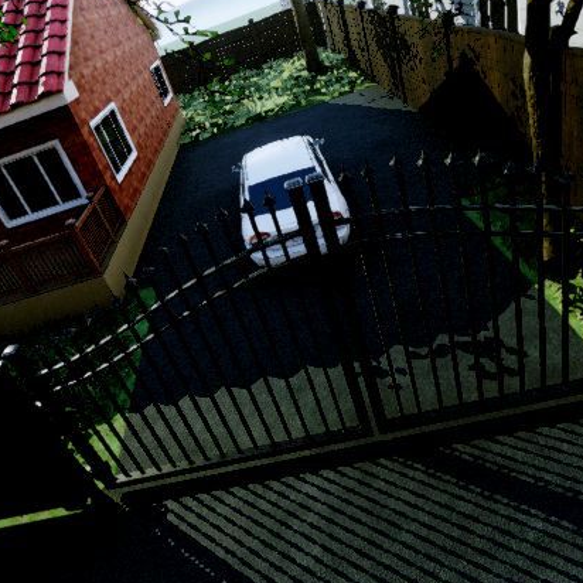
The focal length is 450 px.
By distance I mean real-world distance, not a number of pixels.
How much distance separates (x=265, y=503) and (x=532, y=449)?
8.23 feet

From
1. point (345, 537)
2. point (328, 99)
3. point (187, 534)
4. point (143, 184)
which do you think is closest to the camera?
point (345, 537)

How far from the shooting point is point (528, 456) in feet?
15.1

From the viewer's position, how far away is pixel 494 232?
3.68 metres

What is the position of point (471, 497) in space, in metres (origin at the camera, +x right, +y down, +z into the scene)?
(1.50, 1.72, 4.44)

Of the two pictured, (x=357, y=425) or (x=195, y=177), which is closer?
(x=357, y=425)

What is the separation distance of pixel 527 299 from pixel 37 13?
9842 millimetres

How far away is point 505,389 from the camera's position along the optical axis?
5.13 m

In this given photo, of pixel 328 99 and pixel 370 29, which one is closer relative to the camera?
pixel 370 29

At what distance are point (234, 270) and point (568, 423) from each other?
16.5ft

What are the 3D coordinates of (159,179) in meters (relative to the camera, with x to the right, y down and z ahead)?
(-3.76, -3.20, 12.10)

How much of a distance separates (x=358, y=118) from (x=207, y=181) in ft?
15.1

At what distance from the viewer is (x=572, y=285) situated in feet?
19.5

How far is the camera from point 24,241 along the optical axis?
9.14 meters

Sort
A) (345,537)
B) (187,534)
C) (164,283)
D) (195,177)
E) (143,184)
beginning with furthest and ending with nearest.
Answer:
1. (195,177)
2. (143,184)
3. (164,283)
4. (187,534)
5. (345,537)

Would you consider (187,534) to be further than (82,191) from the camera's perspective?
No

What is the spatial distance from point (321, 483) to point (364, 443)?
0.59m

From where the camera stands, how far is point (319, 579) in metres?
4.20

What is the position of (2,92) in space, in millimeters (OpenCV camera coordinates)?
(-5180, -3550, 7086)

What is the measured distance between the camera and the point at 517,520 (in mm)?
4233

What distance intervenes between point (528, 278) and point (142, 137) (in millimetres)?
9628

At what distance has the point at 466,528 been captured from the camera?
14.0 feet

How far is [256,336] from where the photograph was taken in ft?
21.5
